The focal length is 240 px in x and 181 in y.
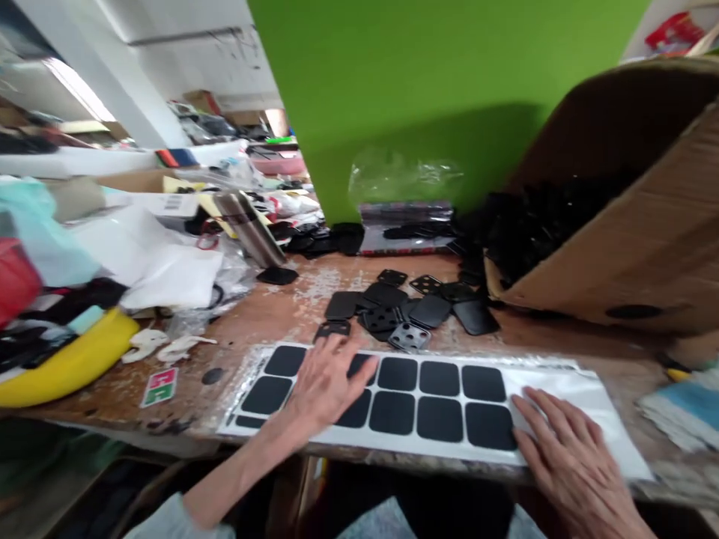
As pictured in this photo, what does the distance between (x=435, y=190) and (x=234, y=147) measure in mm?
1382

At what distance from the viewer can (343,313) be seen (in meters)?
0.444

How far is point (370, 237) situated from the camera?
0.625 metres

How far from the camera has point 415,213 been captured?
60.1 centimetres

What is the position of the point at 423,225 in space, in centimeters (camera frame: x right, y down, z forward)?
(16.8, -15.3, 59.9)

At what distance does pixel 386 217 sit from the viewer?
2.043 feet

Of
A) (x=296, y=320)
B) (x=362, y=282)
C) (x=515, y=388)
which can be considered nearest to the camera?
(x=515, y=388)

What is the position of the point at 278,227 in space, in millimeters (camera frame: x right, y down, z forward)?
(-242, -171, 751)

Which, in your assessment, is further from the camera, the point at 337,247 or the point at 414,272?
the point at 337,247

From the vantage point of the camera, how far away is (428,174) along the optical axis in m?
0.526

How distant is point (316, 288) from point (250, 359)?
0.682 feet

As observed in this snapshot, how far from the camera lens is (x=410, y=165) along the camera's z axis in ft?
1.740

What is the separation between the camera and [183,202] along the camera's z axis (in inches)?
22.69

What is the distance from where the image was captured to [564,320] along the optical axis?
36.3cm

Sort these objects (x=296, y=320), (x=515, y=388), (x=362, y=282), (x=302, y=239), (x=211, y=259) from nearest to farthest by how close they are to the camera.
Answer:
(x=515, y=388)
(x=296, y=320)
(x=362, y=282)
(x=211, y=259)
(x=302, y=239)

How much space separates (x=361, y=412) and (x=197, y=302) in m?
0.393

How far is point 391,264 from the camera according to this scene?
56.7 centimetres

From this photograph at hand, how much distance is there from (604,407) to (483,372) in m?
0.138

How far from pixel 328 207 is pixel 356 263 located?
228 mm

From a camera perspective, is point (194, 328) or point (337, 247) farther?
point (337, 247)

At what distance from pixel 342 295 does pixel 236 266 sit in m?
0.290

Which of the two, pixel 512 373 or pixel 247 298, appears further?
pixel 247 298

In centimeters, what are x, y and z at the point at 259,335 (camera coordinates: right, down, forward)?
(-17.5, 15.7, 44.4)
